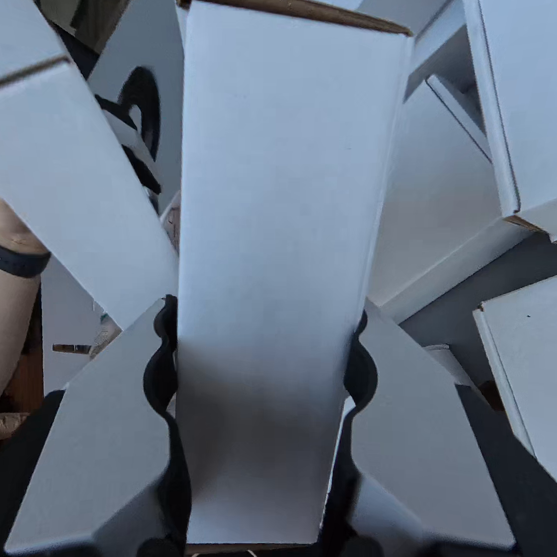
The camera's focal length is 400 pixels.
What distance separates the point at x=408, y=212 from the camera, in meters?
The depth is 0.272 meters.
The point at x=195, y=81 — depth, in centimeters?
Around 9.4 centimeters.
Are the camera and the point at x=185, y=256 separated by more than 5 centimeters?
yes
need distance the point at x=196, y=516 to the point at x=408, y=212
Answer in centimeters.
My estimate is 22.2 centimeters.
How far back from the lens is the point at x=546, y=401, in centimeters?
Maybe 20.1 centimeters.
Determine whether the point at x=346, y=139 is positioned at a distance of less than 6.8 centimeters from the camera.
no
